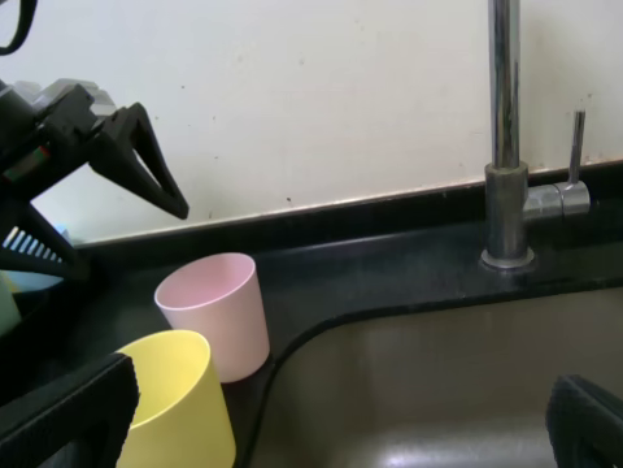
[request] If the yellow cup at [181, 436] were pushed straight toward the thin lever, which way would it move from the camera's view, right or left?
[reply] right
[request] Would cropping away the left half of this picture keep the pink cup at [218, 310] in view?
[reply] no
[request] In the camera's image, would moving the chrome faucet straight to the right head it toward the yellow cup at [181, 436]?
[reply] no
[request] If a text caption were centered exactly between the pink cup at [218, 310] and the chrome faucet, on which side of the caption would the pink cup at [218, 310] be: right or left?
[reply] left
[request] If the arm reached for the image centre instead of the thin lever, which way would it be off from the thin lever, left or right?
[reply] left
